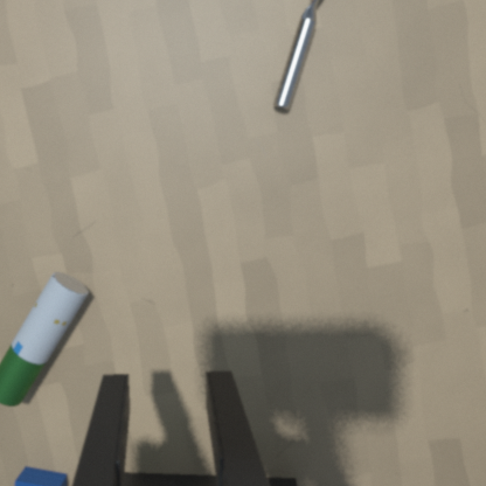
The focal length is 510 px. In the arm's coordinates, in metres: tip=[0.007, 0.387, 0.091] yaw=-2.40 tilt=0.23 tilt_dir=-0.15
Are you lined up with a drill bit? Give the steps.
Drill bit: pixel (310, 15)
Where the gripper would land: (186, 333)
Offset right in the image ≈ 0.043 m
Offset up in the image ≈ 0.107 m
Image right, in the arm's axes = (cos(yaw), sin(yaw)) = (cos(-2.40), sin(-2.40)) = (-0.737, -0.675)
Image up, in the arm's axes = (-sin(yaw), cos(yaw)) = (0.675, -0.737)
Move = offset right × image right + offset up × image up = 0.043 × (-0.737, -0.675) + 0.107 × (0.675, -0.737) = (0.041, -0.108) m
New position = tip + move = (0.007, 0.387) + (0.041, -0.108) = (0.048, 0.279) m
Distance to move = √(0.041² + (-0.108)²) = 0.116 m
Lined up (within 0.02 m)? 0.116 ≥ 0.02, so no
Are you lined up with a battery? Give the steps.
Battery: pixel (36, 339)
Where the gripper would land: (186, 333)
Offset right in the image ≈ -0.050 m
Offset up in the image ≈ 0.001 m
Image right, in the arm's axes = (cos(yaw), sin(yaw)) = (cos(-2.40), sin(-2.40)) = (-0.737, -0.675)
Image up, in the arm's axes = (-sin(yaw), cos(yaw)) = (0.675, -0.737)
Move = offset right × image right + offset up × image up = -0.050 × (-0.737, -0.675) + 0.001 × (0.675, -0.737) = (0.038, 0.033) m
New position = tip + move = (0.007, 0.387) + (0.038, 0.033) = (0.045, 0.420) m
Distance to move = √(0.038² + 0.033²) = 0.050 m
Lined up (within 0.02 m)? 0.050 ≥ 0.02, so no
